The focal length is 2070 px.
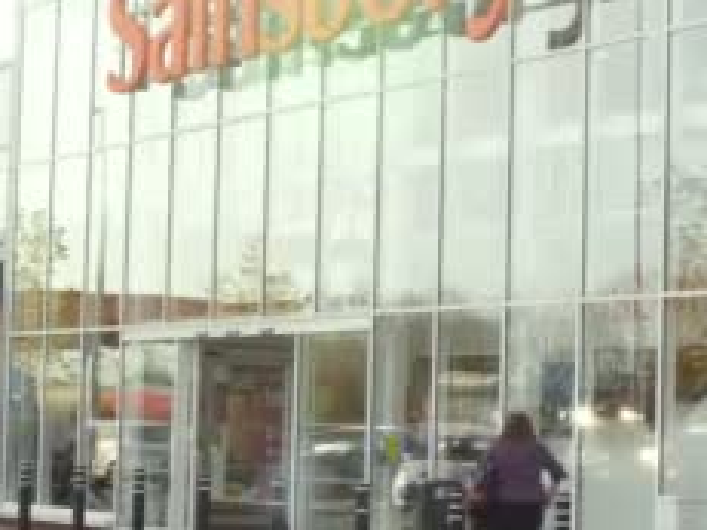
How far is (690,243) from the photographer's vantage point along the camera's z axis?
20430 mm

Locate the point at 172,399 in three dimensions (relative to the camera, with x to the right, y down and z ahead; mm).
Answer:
(-2496, 1861, 28618)

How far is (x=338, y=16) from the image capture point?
25464mm

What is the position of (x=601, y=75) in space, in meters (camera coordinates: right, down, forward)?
(2.60, -1.99, 21.79)

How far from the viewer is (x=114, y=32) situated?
30.5m

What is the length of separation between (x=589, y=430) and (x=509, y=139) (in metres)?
3.51

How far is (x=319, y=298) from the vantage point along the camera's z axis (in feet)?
84.5

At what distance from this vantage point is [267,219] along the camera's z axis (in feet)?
88.5

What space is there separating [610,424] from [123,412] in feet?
33.8

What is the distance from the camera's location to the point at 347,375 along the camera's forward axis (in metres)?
25.3

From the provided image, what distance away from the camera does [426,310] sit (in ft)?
78.5

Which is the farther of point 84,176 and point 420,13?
point 84,176

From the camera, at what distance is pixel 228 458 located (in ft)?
91.3

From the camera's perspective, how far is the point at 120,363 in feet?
98.1

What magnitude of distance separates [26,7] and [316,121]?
911 cm

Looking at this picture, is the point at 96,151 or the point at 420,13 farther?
the point at 96,151

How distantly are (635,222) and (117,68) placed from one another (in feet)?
38.6

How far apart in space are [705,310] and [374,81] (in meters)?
6.42

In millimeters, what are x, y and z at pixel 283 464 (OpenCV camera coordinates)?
(-904, 2554, 26595)

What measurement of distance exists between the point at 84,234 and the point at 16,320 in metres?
2.52
